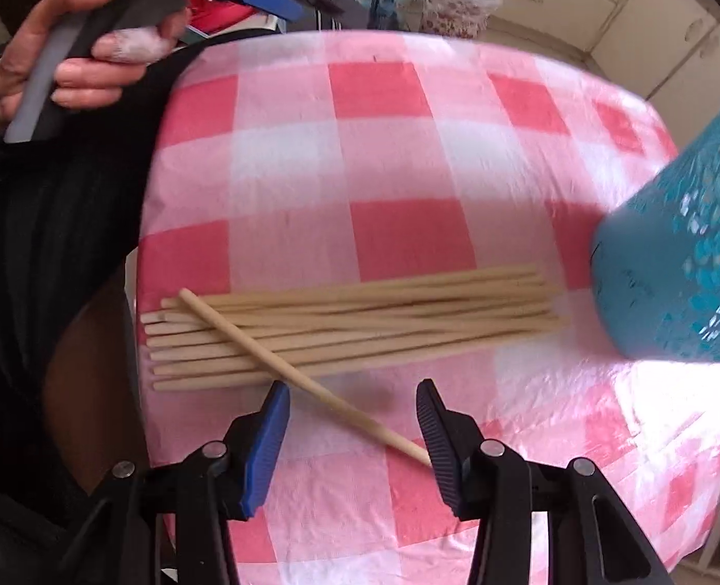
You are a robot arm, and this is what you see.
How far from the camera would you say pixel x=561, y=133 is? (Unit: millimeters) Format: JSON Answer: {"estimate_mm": 162}
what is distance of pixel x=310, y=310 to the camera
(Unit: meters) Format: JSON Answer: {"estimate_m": 0.122}
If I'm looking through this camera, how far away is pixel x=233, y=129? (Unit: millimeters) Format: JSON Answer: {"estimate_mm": 137}
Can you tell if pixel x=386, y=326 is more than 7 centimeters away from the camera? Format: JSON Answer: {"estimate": true}
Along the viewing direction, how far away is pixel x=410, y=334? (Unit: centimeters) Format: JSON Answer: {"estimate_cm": 12.4}
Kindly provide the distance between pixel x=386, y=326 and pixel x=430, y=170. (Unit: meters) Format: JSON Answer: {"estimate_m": 0.078}
